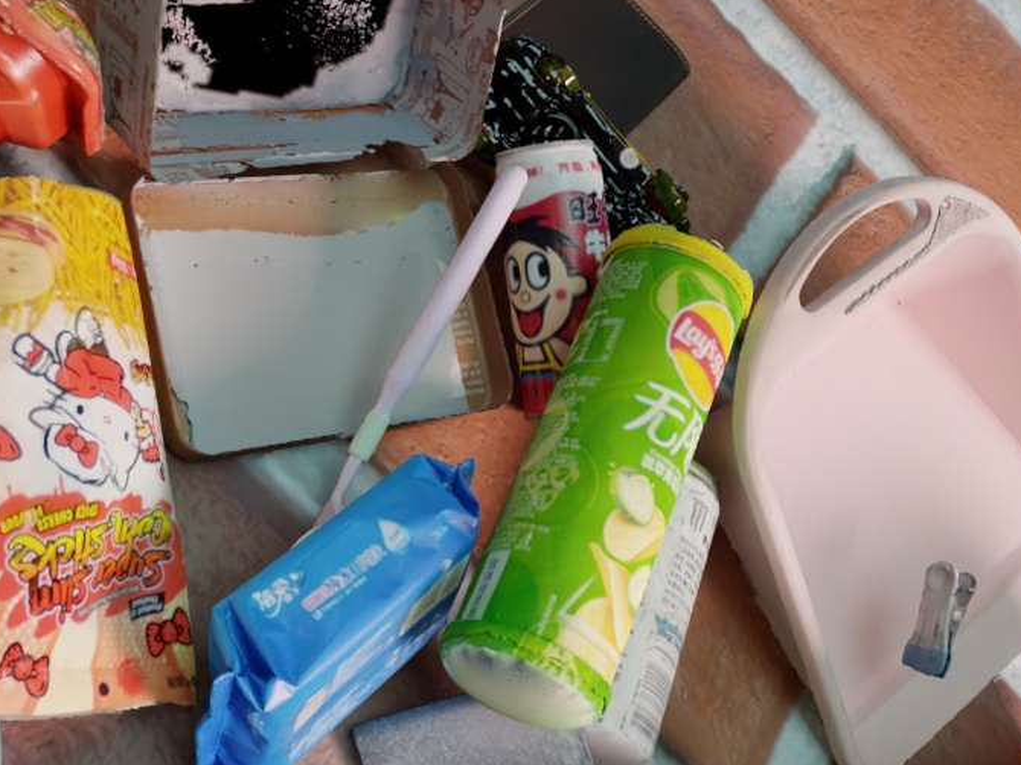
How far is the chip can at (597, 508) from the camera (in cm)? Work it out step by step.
Opposite edges: (709, 240), (505, 715)
True span across the view ≈ 22.1 cm
Span in the image = √((709 - 505)² + (715 - 240)²) = 517 px
Focal length ≈ 1400 px
Distance = focal length · true span / span in the image = 1400 · 22.1 / 517 = 59.8 cm
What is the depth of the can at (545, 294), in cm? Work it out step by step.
Opposite edges: (510, 148), (538, 414)
True span across the view ≈ 13.2 cm
Span in the image = √((538 - 510)² + (414 - 148)²) = 267 px
Distance = focal length · true span / span in the image = 1400 · 13.2 / 267 = 69.2 cm
